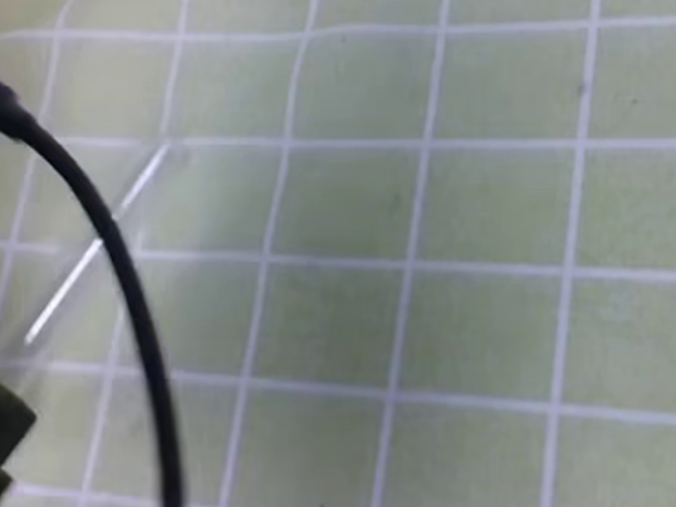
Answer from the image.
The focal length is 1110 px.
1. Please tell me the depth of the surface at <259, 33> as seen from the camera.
The surface at <259, 33> sits about 37.9 centimeters away.
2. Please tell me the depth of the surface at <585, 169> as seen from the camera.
The surface at <585, 169> sits about 32.3 centimeters away.
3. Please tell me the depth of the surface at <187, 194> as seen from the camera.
The surface at <187, 194> sits about 36.8 centimeters away.
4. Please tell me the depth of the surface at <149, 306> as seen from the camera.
The surface at <149, 306> sits about 35.8 centimeters away.
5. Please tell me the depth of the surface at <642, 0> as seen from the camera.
The surface at <642, 0> sits about 33.3 centimeters away.
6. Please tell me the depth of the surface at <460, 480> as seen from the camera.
The surface at <460, 480> sits about 30.5 centimeters away.
